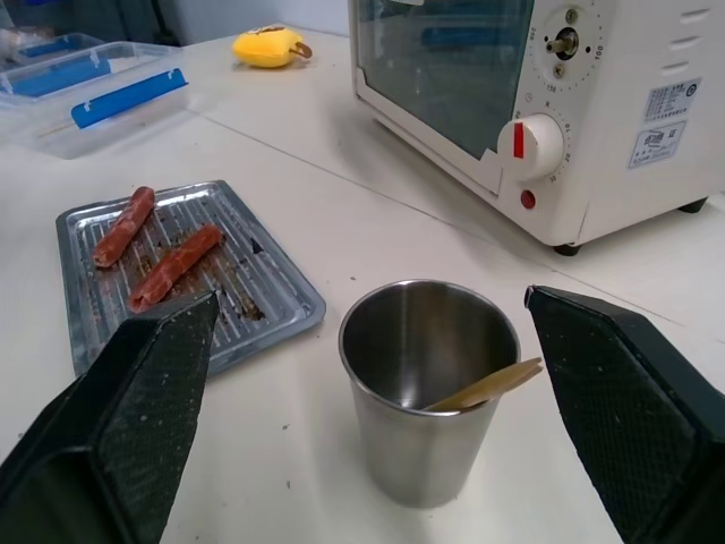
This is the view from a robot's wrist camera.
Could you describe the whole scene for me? A robot's dark gripper fingers reach over a white tabletop, on either side of a metal cup with a wooden utensil in it. To the left is a ridged metal tray holding two reddish sausage-like pieces, and a white toaster oven stands at the upper right. Farther back are a yellow object and clear plastic containers with blue clips.
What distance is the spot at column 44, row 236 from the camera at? approximately 36.0 cm
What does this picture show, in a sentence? It shows a robot gripper over a white table with a metal cup, a tray of sausage-like food and a white toaster oven.
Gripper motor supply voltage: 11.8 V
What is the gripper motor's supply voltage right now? The gripper motor's supply voltage is 11.8 V.
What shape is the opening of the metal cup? Round
